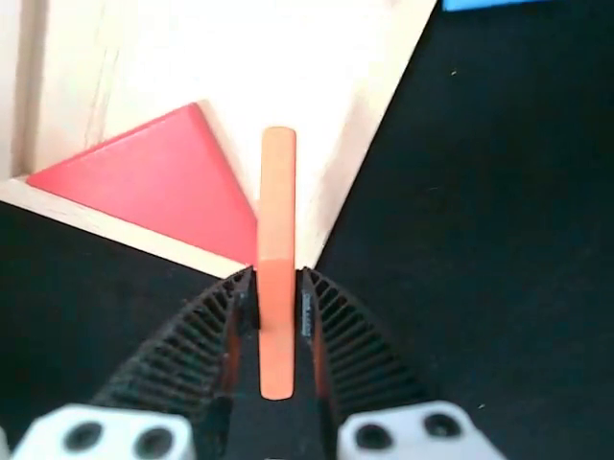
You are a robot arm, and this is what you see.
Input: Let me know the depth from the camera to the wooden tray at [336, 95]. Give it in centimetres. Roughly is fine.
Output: approximately 14 centimetres
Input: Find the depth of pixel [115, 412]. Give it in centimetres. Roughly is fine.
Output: approximately 8 centimetres
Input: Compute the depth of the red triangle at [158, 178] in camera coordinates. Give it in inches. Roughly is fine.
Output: approximately 6 inches
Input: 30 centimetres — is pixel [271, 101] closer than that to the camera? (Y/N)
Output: Y
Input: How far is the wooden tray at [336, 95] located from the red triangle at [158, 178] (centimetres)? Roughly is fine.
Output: approximately 7 centimetres
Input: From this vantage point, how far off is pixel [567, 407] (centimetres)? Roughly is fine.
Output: approximately 20 centimetres
